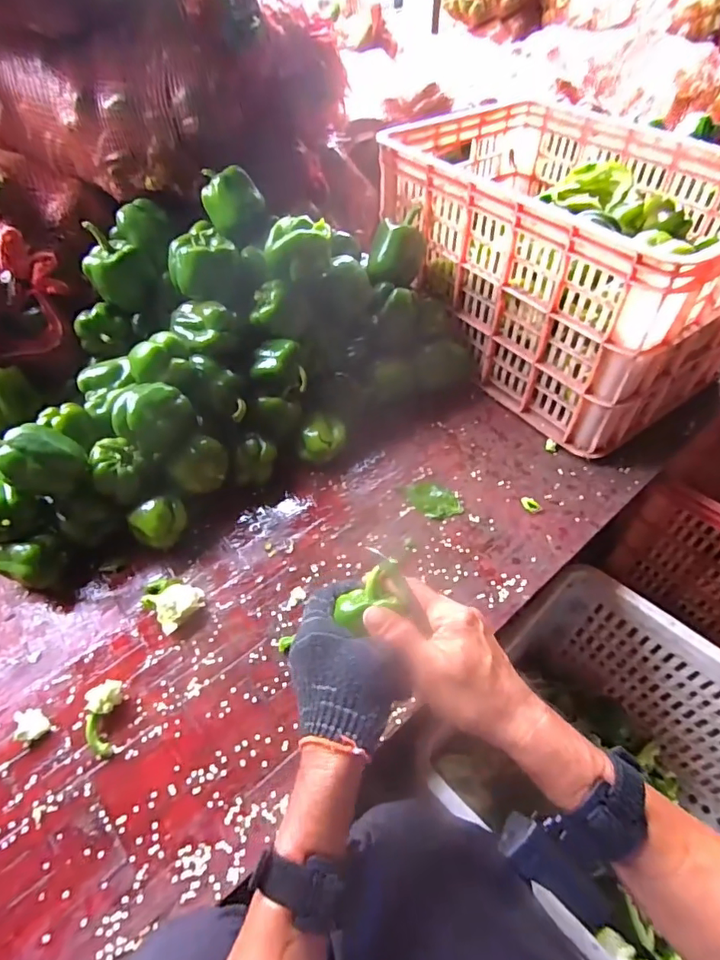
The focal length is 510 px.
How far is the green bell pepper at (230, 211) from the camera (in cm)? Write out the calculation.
Edges: (214, 174), (256, 239)
Real size ≈ 10.3 cm
Size in the image = sqrt((256 - 214)^2 + (239 - 174)^2) = 77 px
Distance = focal length * real size / size in the image = 510 * 10.3 / 77 = 68.2 cm
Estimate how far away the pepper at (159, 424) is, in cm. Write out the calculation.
Edges: (110, 419), (197, 419)
Real size ≈ 10.0 cm
Size in the image = 197 - 110 = 87 px
Distance = focal length * real size / size in the image = 510 * 10.0 / 87 = 58.6 cm
